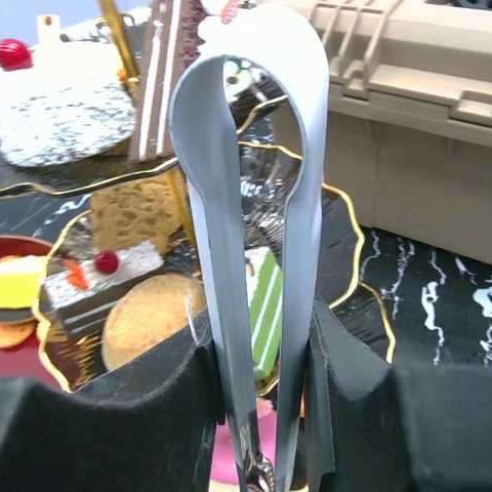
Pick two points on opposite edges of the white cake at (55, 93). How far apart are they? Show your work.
Actual span: about 4.6 cm
Opposite edges: (41, 49), (77, 160)
Apparent span = sqrt((77 - 41)^2 + (160 - 49)^2) = 117 px
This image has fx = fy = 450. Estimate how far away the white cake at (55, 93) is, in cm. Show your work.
Distance = focal length * actual span / apparent span = 450 * 4.6 / 117 = 17.7 cm
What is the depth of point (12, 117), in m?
0.167
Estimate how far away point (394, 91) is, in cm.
30.5
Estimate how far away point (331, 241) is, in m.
0.266
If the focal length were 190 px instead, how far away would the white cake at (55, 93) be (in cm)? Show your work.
Distance = focal length * actual span / apparent span = 190 * 4.6 / 117 = 7.5 cm
